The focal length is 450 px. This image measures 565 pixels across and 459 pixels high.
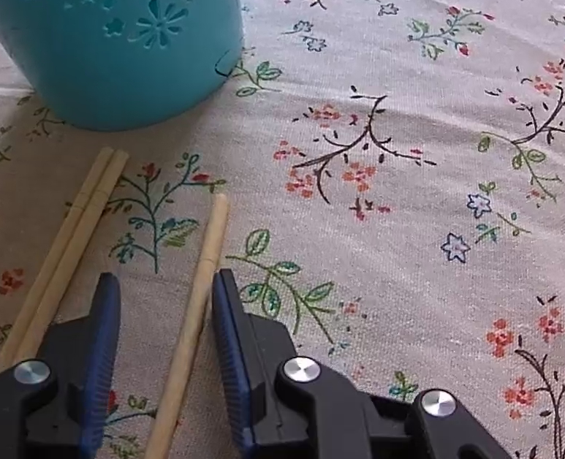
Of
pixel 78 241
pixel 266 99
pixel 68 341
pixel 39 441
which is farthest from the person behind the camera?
pixel 266 99

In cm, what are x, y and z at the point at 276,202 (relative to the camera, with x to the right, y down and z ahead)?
(-0.2, -0.9, 14.7)

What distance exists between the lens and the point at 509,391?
110mm

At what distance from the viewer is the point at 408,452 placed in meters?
0.075

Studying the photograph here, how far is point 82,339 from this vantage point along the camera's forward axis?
0.284 feet

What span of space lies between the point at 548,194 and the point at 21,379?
6.45 inches

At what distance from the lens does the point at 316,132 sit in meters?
0.160

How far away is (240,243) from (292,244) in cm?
1.6

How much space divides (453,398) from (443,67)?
5.55 inches

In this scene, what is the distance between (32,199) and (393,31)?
172 mm

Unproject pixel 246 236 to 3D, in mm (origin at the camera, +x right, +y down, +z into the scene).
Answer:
(-11, 2, 141)

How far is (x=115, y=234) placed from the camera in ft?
0.470

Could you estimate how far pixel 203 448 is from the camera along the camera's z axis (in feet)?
0.356

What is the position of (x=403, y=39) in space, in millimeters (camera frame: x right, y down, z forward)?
(58, -82, 184)

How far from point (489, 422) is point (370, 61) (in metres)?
0.142

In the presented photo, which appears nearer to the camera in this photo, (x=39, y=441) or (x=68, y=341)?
(x=39, y=441)

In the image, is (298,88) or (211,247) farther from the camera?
(298,88)

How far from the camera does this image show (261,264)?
13.6 centimetres

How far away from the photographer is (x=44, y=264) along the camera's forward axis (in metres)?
0.135

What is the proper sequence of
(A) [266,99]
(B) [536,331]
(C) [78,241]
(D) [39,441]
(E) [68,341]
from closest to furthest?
1. (D) [39,441]
2. (E) [68,341]
3. (B) [536,331]
4. (C) [78,241]
5. (A) [266,99]

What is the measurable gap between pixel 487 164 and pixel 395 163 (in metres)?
0.036

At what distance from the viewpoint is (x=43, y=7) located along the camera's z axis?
0.354ft
